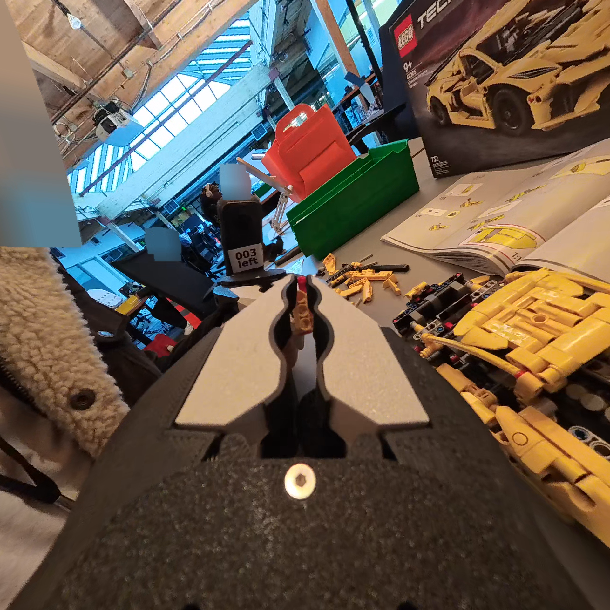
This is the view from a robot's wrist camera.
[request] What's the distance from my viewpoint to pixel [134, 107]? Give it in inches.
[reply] 159.9
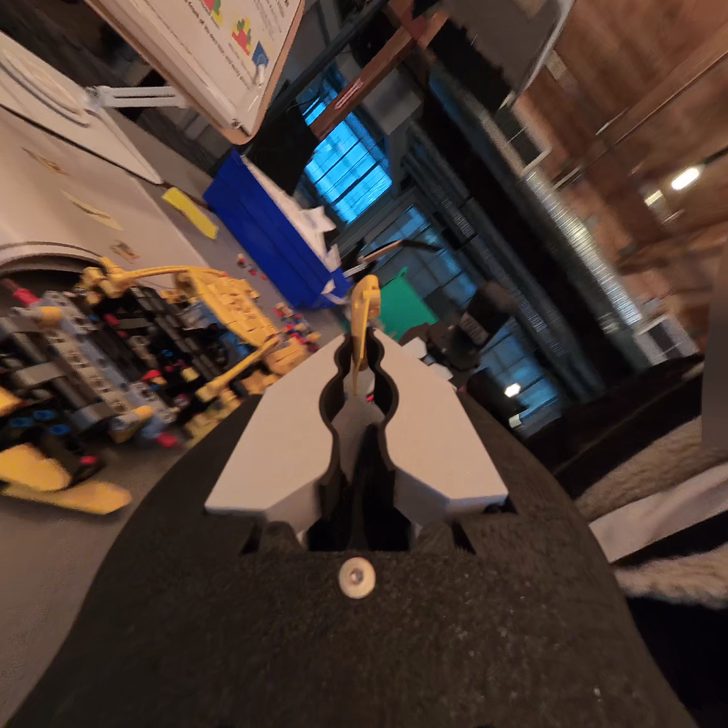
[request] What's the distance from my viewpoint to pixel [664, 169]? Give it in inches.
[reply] 110.0
